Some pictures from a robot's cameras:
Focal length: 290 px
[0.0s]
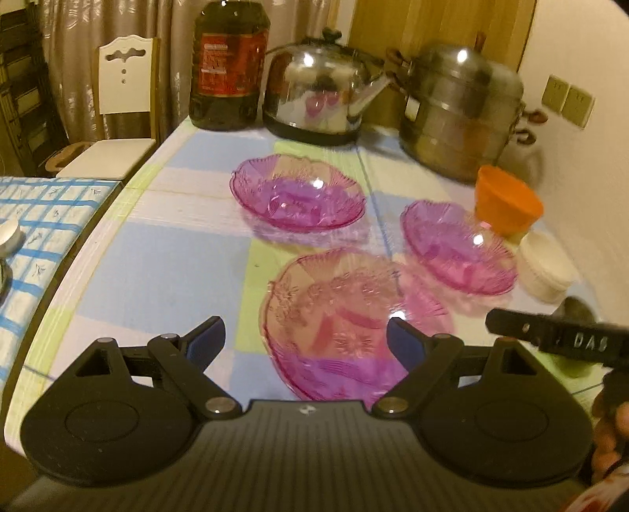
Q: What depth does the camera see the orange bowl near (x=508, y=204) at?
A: ~0.390m.
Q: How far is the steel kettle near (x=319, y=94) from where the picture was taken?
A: ~0.523m.
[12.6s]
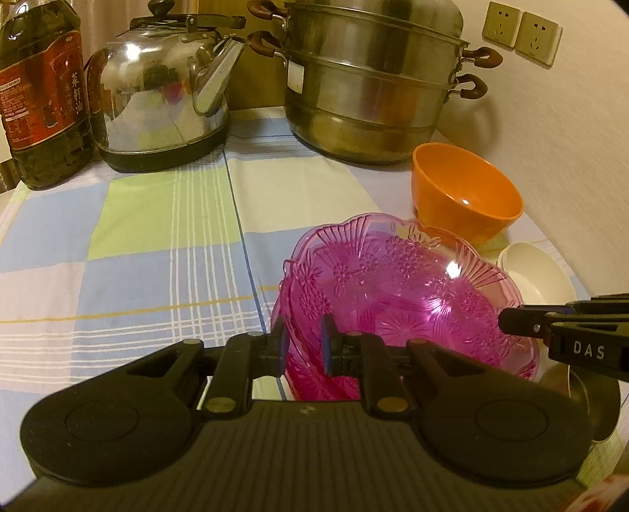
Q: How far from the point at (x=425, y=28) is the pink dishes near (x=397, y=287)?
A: ~0.307m.
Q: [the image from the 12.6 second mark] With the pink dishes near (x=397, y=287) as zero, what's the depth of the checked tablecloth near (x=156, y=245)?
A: ~0.057m.
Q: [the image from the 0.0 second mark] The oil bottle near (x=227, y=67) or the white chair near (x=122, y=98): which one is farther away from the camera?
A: The white chair.
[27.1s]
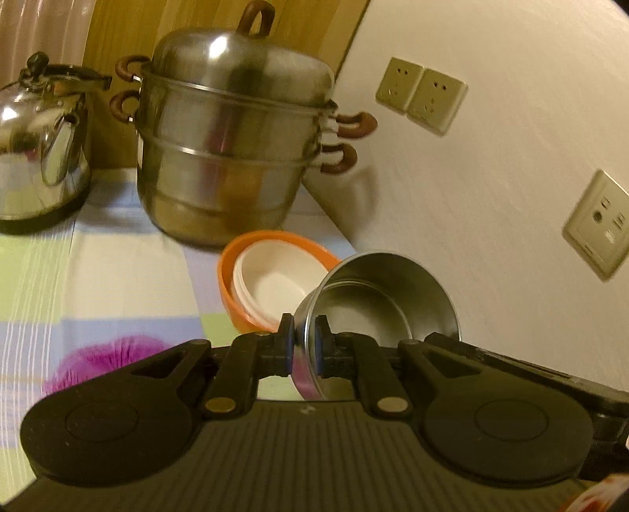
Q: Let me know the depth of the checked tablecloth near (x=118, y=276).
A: ~0.309m.
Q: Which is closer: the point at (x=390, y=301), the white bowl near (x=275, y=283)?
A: The point at (x=390, y=301).
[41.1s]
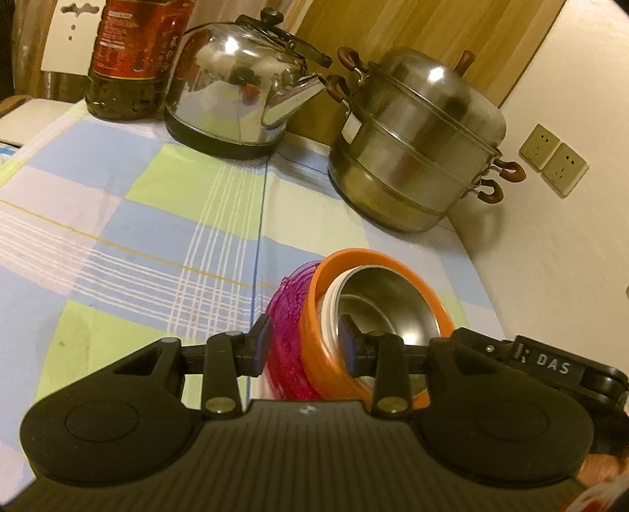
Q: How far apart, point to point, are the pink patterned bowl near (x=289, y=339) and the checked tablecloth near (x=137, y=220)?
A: ~0.220m.
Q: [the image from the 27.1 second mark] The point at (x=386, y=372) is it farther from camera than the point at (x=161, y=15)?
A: No.
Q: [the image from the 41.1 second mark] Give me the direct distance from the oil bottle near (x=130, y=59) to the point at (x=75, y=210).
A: ~0.253m.
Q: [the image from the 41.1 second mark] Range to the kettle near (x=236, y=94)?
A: ~0.385m.
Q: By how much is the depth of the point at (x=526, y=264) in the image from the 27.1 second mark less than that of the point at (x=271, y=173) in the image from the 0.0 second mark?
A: 0.156m.
